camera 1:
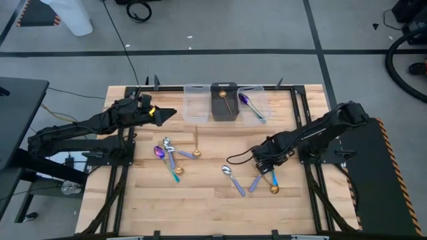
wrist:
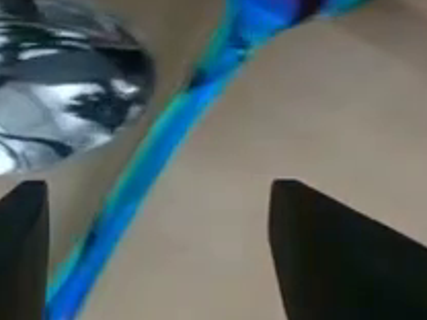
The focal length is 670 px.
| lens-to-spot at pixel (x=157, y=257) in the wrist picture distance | 14.2 cm |
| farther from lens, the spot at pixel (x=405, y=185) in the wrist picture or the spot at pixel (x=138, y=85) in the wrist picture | The spot at pixel (x=405, y=185) in the wrist picture |
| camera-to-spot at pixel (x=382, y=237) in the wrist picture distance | 8.9 cm |
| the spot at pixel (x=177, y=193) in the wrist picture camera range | 13.2 cm |
